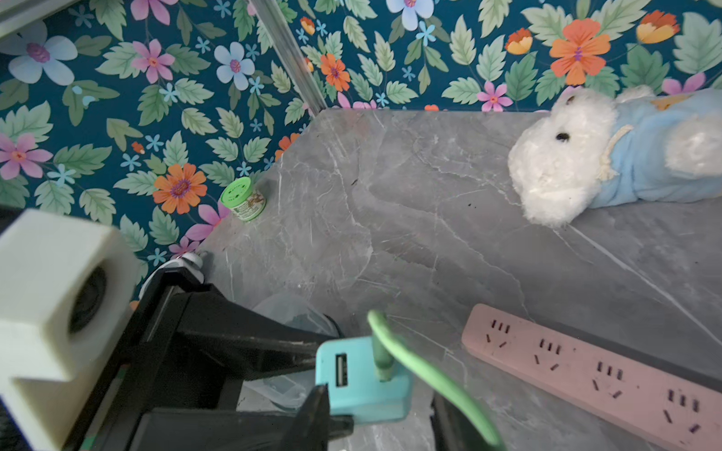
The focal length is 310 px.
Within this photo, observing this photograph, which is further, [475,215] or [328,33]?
[328,33]

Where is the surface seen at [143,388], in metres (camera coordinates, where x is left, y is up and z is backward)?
(0.086, -0.060, -0.123)

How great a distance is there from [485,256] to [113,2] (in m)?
0.69

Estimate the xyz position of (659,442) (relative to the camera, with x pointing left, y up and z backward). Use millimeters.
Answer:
(-209, -142, -205)

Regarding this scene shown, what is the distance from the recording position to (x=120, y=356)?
13.3 centimetres

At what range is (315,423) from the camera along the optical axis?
76 millimetres

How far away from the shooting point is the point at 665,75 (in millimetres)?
360

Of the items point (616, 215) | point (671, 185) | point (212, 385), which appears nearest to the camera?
point (212, 385)

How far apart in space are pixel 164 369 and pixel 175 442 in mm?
28

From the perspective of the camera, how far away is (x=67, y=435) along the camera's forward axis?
0.12m

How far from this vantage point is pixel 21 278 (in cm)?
7.4

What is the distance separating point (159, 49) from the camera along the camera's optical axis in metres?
0.57

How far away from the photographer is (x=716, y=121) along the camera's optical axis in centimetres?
20.8

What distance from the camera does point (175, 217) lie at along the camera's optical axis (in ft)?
2.18

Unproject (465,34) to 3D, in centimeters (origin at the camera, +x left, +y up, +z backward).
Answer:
(-16.4, 28.0, -47.2)

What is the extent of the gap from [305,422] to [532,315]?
0.972ft

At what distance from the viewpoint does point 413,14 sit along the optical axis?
499 mm

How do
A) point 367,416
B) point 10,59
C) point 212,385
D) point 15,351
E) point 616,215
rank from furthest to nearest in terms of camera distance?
point 10,59, point 616,215, point 212,385, point 367,416, point 15,351

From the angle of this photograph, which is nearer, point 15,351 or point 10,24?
point 15,351

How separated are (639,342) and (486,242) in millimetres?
164

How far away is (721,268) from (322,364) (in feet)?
1.19

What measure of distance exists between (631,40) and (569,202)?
238 mm

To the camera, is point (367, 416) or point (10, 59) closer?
point (367, 416)
